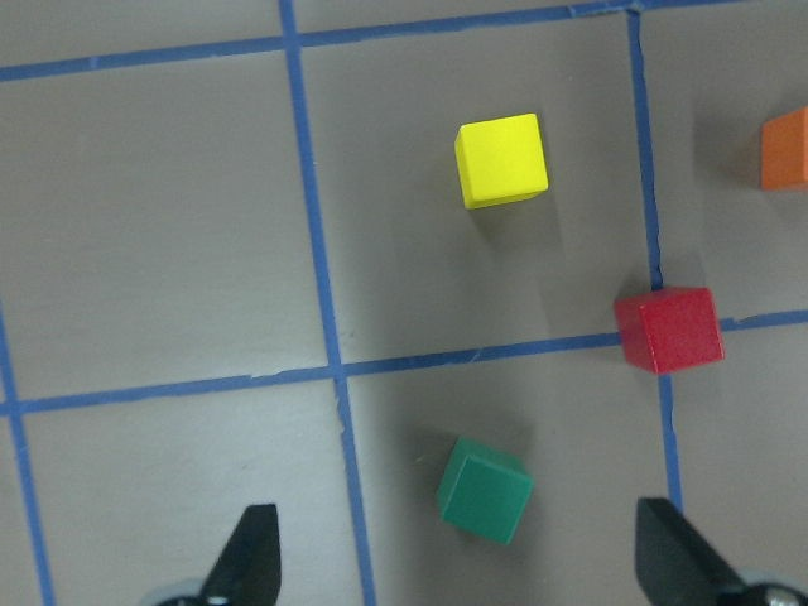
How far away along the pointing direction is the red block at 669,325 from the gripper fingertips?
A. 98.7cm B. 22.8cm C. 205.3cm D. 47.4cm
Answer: B
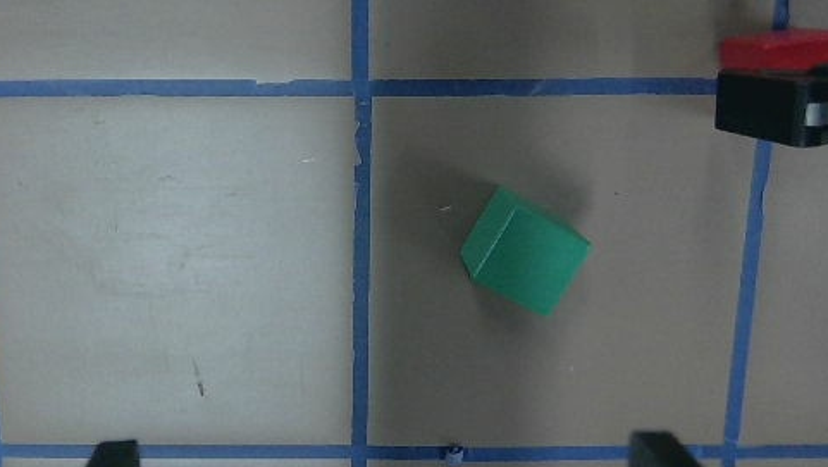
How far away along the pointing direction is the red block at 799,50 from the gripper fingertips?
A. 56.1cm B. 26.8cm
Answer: B
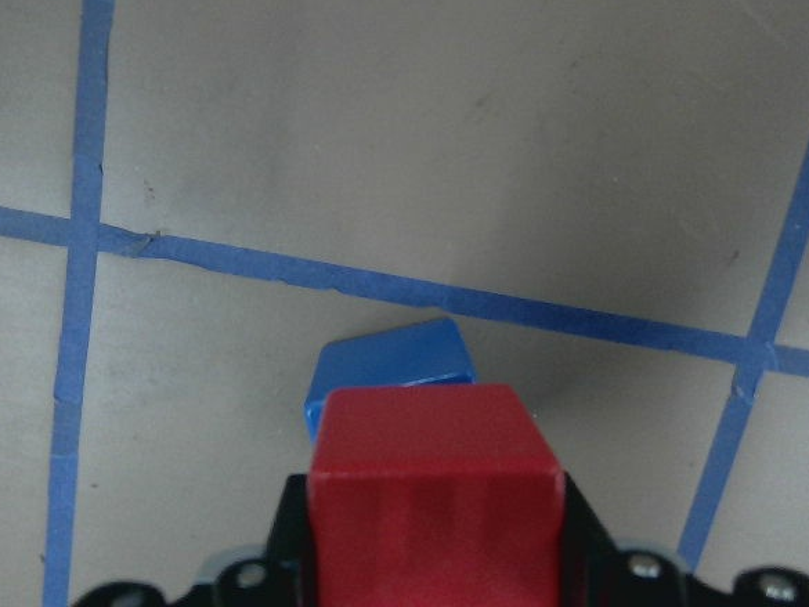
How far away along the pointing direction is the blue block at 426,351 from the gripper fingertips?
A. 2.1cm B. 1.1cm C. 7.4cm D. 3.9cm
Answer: D
